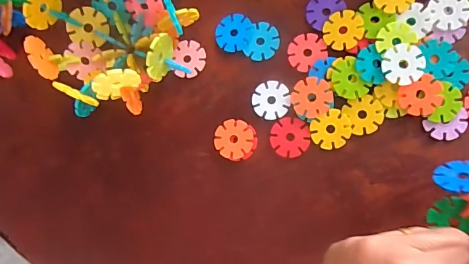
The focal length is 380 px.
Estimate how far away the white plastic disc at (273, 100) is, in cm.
31.5
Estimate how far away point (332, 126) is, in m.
0.30
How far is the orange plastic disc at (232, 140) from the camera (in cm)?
31.6
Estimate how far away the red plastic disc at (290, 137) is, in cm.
30.9
